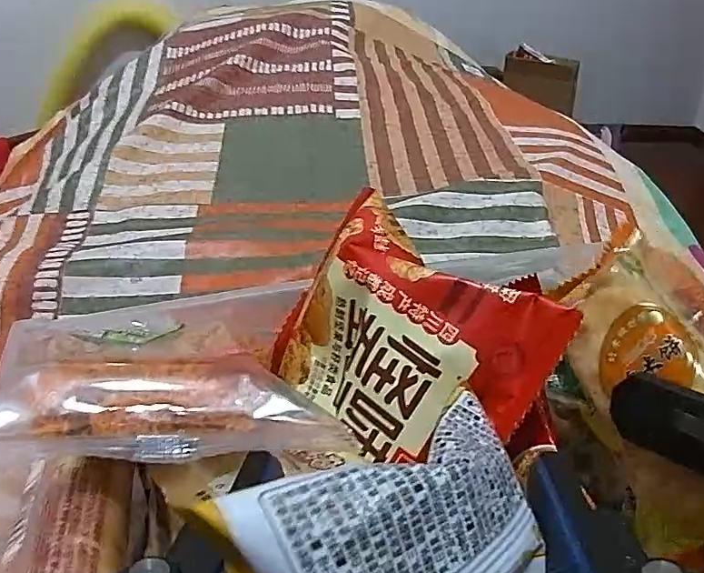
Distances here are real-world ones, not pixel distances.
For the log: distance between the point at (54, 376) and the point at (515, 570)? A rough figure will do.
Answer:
11 centimeters
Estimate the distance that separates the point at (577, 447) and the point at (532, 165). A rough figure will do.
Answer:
30 centimeters
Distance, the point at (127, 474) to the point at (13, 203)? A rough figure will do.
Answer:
38 centimeters
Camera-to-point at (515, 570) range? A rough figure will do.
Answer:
9 centimeters
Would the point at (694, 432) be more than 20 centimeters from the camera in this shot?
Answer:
nope
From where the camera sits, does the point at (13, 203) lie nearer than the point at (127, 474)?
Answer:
nope
